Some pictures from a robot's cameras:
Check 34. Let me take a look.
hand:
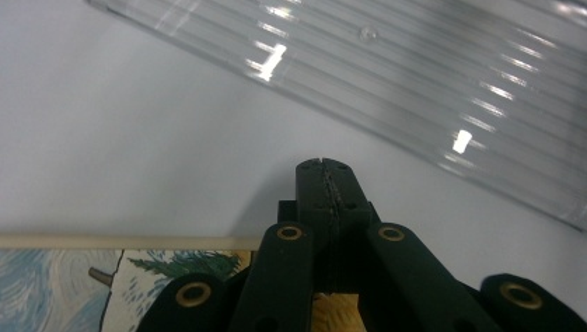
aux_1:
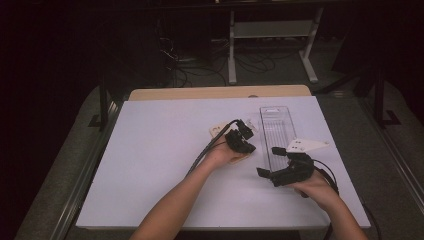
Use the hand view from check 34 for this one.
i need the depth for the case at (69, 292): approx. 9.9 centimetres
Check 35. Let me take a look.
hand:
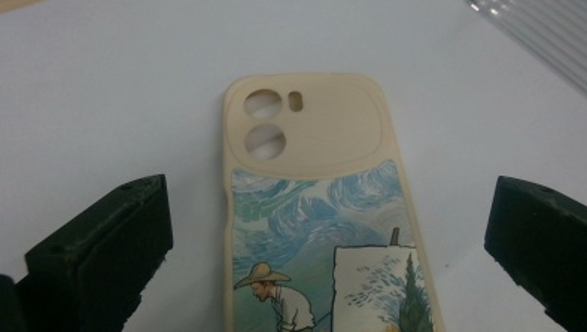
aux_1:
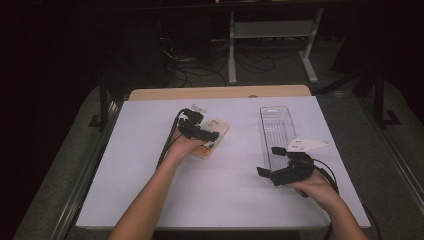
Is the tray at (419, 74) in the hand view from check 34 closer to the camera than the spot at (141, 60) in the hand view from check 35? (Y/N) Y
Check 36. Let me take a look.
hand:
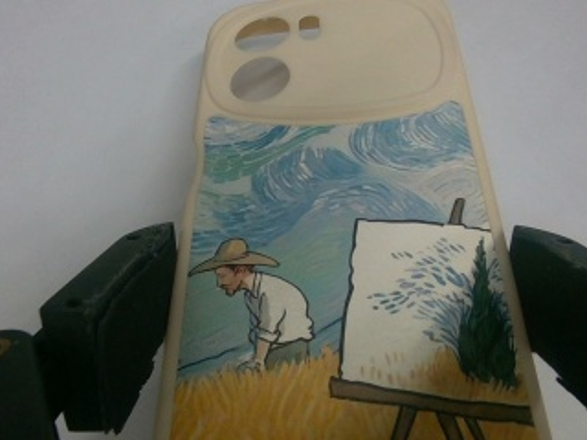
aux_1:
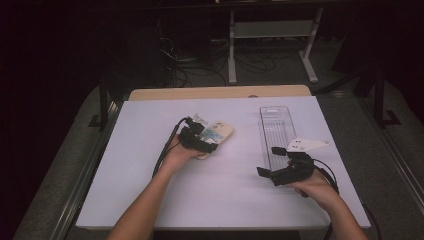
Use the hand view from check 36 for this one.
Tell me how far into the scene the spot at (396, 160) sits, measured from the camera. approx. 9.6 centimetres
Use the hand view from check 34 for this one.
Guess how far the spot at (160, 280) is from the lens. approx. 8.7 centimetres
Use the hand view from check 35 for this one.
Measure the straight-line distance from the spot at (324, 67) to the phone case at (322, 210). approx. 9.0 centimetres
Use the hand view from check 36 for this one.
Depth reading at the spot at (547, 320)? approx. 7.5 centimetres
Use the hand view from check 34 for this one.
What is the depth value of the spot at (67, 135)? approx. 11.5 centimetres
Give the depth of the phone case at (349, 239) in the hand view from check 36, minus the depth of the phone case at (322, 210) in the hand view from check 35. -4.8 centimetres
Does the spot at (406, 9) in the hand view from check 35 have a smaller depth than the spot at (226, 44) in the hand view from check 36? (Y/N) N
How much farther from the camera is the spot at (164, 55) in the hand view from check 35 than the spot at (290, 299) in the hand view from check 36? 9.8 centimetres
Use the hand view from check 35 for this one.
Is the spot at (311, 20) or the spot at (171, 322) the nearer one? the spot at (171, 322)
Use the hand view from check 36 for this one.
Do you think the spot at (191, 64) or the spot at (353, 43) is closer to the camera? the spot at (353, 43)
